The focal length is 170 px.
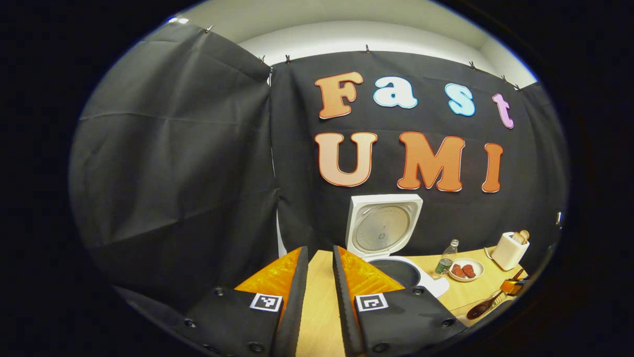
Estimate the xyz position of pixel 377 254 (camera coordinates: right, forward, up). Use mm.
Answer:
(200, 475, -283)

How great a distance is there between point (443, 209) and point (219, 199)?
1.05 m

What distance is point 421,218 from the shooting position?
2.322ft

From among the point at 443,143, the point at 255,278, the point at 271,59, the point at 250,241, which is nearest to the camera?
the point at 255,278

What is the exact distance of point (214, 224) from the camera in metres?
0.57

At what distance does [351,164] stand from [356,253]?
499mm

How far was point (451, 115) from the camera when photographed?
60.1 cm

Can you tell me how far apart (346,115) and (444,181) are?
0.63 metres

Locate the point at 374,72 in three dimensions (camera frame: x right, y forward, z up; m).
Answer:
(0.319, 0.722, 0.673)

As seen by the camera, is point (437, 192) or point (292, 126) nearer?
point (437, 192)

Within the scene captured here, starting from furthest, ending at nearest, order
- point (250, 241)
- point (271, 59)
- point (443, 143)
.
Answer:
1. point (271, 59)
2. point (250, 241)
3. point (443, 143)

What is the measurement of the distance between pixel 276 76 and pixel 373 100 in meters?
0.68

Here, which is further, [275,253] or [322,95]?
[275,253]

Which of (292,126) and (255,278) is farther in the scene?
(292,126)

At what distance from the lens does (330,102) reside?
0.82 meters

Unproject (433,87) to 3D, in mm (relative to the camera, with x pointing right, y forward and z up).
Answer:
(628, 615, 567)

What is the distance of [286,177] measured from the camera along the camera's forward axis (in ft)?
3.20

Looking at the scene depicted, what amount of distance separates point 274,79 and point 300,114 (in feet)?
1.26

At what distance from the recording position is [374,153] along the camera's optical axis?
30.27 inches

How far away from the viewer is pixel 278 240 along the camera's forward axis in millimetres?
1013

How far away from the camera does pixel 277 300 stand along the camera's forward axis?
0.06 meters

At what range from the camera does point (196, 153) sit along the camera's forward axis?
19.80 inches

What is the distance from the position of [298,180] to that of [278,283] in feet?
2.92
